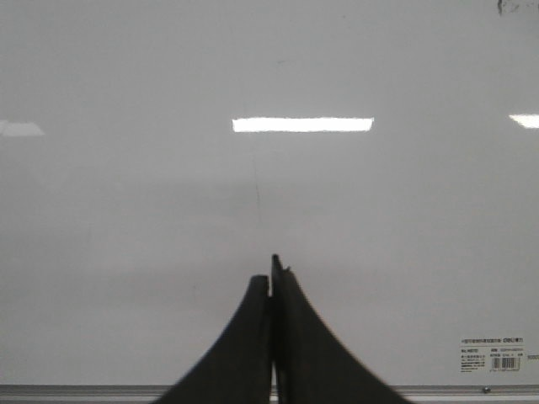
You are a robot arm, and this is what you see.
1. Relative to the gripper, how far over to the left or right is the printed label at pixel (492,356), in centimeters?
17.6cm right, approximately.
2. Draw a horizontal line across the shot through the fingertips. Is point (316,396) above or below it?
In the shot, point (316,396) is below the fingertips.
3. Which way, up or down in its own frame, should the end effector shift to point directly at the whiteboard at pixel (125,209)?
Shift down.
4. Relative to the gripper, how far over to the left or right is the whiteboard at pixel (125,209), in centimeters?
11.3cm left, approximately.
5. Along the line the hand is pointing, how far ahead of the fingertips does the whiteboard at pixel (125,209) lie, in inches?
Roughly 7.8in.
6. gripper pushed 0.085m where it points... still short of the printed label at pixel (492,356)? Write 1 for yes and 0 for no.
1
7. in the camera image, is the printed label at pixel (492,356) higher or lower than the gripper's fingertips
In the camera image, the printed label at pixel (492,356) appears lower than the gripper's fingertips.
